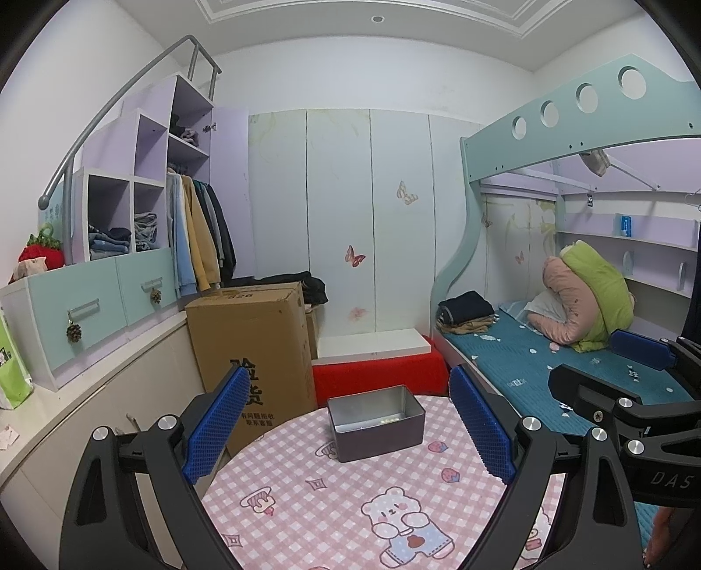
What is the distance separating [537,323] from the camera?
1.393 meters

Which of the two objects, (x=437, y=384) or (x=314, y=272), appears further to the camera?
(x=314, y=272)

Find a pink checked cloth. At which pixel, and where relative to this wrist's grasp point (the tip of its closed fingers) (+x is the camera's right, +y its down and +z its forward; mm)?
(333, 500), offset (-25, 250, 164)

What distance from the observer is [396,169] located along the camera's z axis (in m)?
1.571

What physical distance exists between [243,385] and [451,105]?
6.882ft

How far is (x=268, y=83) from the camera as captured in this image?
136.2cm

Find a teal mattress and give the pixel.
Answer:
[548,364]

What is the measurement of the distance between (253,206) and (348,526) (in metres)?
1.659

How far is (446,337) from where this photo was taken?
1548 millimetres

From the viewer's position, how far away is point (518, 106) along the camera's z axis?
4.923 ft

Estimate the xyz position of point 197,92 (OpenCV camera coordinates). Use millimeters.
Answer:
(-870, -1135, 1021)

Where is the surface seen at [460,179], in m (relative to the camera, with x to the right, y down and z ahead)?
(0.726, -0.772, 1.604)

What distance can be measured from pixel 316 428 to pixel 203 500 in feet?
0.820

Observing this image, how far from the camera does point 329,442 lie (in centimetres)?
42.0

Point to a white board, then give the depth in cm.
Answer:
[374,345], 158.5 cm

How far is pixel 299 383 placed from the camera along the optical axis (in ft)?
3.382

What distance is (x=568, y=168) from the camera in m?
1.450

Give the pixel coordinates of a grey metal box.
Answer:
[376,420]

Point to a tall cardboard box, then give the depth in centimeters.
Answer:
(252,347), 96.8 centimeters

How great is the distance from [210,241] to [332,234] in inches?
29.21

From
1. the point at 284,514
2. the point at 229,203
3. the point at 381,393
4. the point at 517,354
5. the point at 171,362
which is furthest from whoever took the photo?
the point at 229,203

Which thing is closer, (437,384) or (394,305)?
(437,384)
